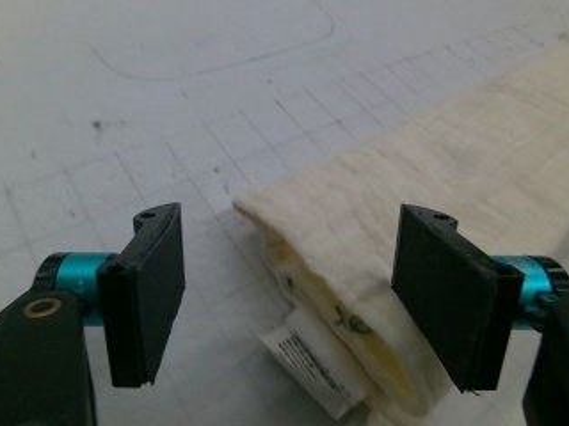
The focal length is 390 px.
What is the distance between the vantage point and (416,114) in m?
0.201

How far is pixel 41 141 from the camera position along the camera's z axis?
0.466 ft

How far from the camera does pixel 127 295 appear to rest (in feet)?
0.216

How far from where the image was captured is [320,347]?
0.116 m

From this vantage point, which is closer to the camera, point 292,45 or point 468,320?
point 468,320

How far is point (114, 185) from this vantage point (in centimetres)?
13.9

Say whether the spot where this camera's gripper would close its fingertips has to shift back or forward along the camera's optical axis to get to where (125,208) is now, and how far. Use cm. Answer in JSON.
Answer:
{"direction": "forward", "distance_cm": 2.0}

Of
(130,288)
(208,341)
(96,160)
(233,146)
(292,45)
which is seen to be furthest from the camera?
(292,45)

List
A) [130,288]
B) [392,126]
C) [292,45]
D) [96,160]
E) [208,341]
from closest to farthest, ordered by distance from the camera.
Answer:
1. [130,288]
2. [208,341]
3. [96,160]
4. [392,126]
5. [292,45]

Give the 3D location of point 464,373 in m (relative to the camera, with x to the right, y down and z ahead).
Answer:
(0.033, 0.029, 0.073)

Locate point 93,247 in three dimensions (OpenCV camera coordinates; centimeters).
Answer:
(-6.4, 1.2, 12.3)

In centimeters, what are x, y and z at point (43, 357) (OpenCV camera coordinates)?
(-3.4, 2.1, 5.2)

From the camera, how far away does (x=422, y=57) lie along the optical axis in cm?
24.1

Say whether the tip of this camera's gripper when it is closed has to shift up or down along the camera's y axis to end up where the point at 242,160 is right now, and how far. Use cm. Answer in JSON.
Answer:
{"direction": "up", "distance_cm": 2.9}

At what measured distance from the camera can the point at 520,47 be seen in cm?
28.0

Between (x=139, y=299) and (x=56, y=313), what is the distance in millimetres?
14

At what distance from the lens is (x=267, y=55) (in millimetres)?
207

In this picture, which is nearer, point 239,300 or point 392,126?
point 239,300

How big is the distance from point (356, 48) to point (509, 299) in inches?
7.77

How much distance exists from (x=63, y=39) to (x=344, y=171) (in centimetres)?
15.0

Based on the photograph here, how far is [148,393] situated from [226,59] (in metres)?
0.160

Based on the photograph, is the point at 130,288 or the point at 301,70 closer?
the point at 130,288

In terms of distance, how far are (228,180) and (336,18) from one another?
15.5 cm

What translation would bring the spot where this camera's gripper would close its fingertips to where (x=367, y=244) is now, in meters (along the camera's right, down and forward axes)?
(0.023, 0.001, -0.004)

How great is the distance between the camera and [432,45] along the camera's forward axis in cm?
25.4

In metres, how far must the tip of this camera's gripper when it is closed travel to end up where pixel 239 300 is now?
0.029

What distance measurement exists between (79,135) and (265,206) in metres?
0.087
